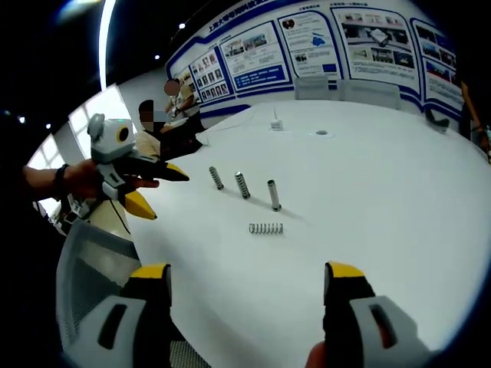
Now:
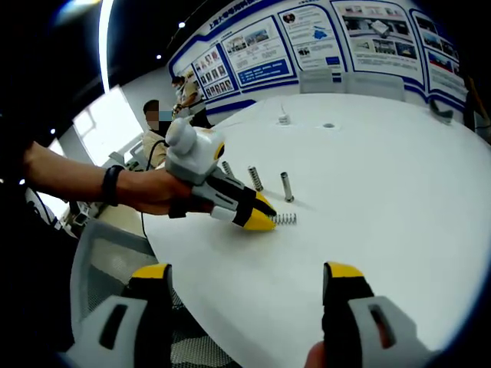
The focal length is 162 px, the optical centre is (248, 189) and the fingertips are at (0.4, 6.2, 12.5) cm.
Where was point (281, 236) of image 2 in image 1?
[267, 246]
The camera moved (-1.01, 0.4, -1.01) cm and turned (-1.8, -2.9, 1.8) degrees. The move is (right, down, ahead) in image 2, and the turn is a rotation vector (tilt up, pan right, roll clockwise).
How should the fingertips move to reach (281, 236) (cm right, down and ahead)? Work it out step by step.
Same point in image 1: (267, 246)
Lens distortion: small
With the camera's turn undone = (267, 246) rotated by (1.8, 2.9, -1.8) degrees = (277, 240)
Parallax in x = 277 - 281 = -4 px, too small to triangulate
Depth by eye ≈ 23.3 cm
Right of the camera ≈ 5.1 cm
Down from the camera ≈ 7.1 cm
From the fingertips = (right, down, depth) - fingertips = (5.1, 7.1, 23.3) - (0.4, 6.2, 12.5) = (4.7, 0.9, 10.8) cm
If I closed now, would that point be between the fingertips? no
